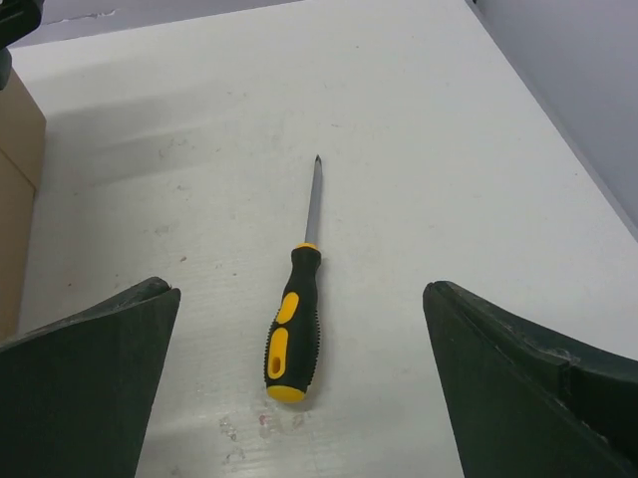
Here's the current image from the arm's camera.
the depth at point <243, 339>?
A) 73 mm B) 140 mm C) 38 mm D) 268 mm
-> D)
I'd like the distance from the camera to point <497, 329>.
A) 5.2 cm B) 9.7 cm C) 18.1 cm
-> B)
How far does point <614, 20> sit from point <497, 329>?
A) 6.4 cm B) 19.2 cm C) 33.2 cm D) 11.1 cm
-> C)
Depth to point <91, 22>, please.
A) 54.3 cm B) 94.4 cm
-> A)
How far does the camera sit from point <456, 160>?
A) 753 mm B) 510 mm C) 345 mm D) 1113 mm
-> C)
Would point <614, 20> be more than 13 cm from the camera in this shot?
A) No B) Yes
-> B)
